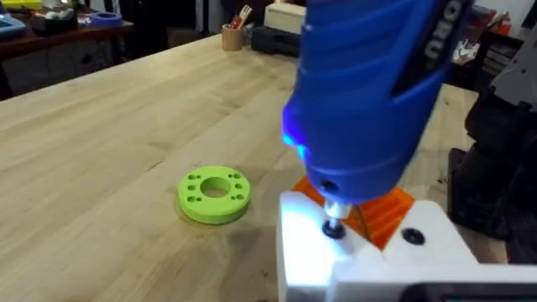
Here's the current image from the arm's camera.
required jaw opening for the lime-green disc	3.3 inches.
